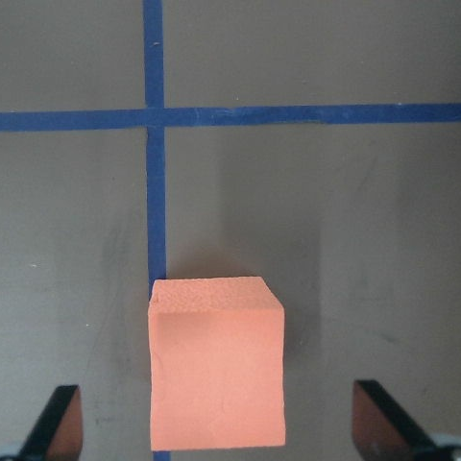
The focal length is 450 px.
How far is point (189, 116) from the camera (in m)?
0.236
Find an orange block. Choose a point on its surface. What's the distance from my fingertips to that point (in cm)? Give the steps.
Where the fingertips would meet: at (213, 392), depth ≈ 16.0 cm
Orange block: at (215, 328), depth ≈ 19.2 cm
Ahead = object depth - fingertip depth = 19.2 - 16.0 = 3.2 cm
Right of the fingertips ≈ 0.3 cm
Down from the fingertips ≈ -1.6 cm
Distance = sqrt(ahead^2 + right^2 + down^2) = sqrt(3.2^2 + 0.3^2 + (-1.6)^2) = 3.6 cm
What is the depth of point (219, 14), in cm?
23.0
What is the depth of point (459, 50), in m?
0.231
